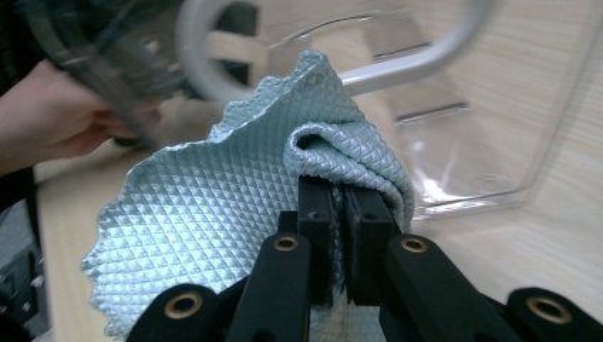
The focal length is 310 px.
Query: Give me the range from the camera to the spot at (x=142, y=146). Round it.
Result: About 28 centimetres.
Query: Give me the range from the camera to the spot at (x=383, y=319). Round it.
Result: About 7 centimetres.
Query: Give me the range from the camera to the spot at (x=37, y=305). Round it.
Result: About 100 centimetres.
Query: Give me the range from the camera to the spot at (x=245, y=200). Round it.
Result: About 10 centimetres.
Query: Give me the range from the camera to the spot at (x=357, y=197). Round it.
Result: About 8 centimetres.
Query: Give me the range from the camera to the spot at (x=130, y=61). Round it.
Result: About 16 centimetres.
